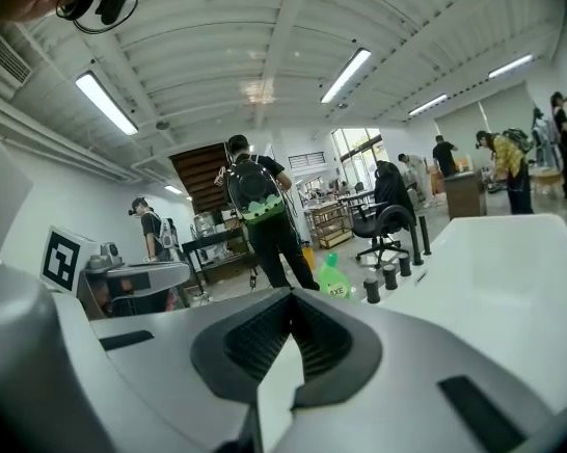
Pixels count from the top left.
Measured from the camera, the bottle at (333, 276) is 1.4 ft away.
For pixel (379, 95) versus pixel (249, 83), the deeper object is pixel (379, 95).
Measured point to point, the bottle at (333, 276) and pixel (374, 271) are 4.9 ft apart.
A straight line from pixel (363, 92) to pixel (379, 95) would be 2.8 ft long.
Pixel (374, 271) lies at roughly 5.2 ft from the camera.
